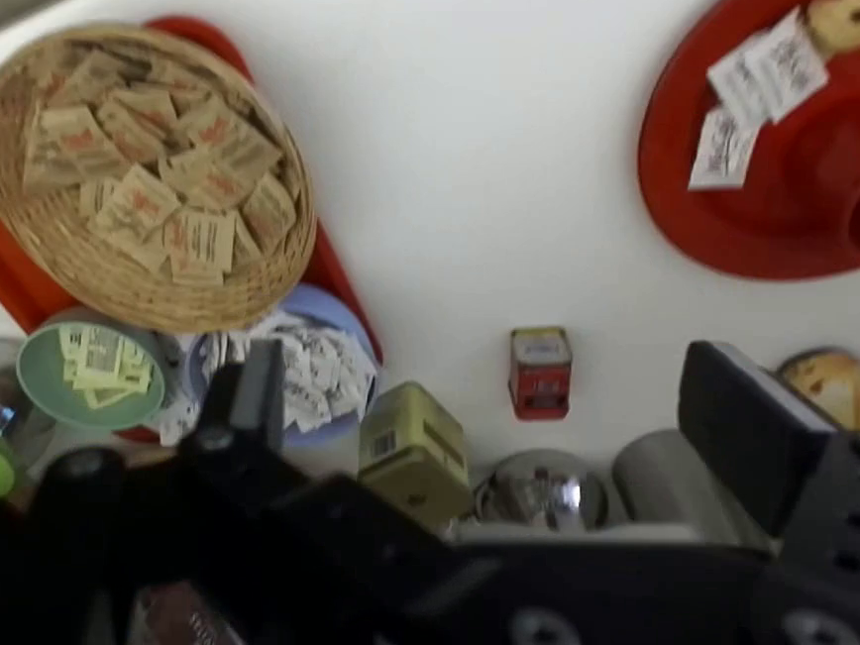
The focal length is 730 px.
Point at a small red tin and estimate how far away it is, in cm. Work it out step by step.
Position in the image: (540, 377)
Edges: (540, 327), (540, 420)
Size in the image = 420 − 327 = 93 px
Real size ≈ 7.8 cm
Depth = focal length × real size / size in the image = 730 × 7.8 / 93 = 61.2 cm
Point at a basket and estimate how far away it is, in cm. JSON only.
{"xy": [143, 298], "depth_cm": 54.1}
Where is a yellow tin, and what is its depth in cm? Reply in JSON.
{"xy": [414, 448], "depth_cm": 59.3}
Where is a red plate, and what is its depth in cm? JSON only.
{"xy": [698, 228], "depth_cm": 54.2}
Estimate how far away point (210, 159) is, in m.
0.481
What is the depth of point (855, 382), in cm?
60.0
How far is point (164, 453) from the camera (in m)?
0.672
